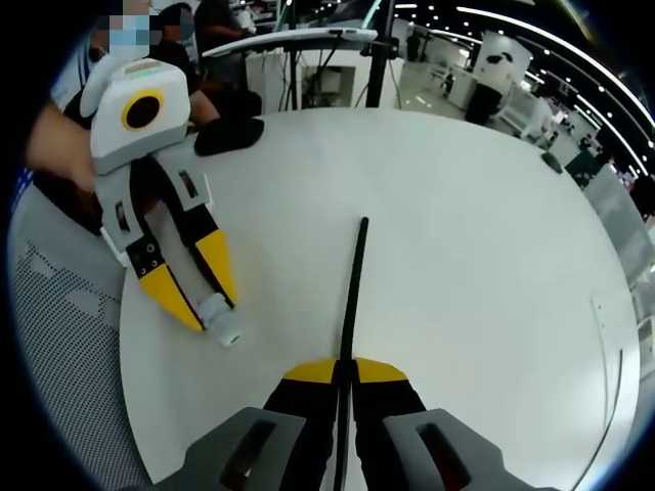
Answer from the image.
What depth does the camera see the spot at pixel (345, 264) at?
~157 mm.

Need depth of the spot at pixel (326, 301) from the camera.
~141 mm.

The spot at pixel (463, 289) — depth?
~152 mm.

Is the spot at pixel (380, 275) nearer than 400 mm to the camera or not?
Yes.

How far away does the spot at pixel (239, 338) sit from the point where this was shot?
~122 mm.

